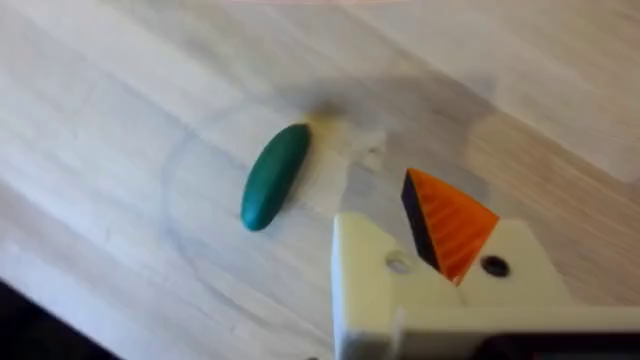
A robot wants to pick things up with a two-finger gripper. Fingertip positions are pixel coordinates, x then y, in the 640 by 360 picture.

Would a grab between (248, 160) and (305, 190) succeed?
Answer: Yes

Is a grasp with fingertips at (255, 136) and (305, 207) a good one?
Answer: Yes

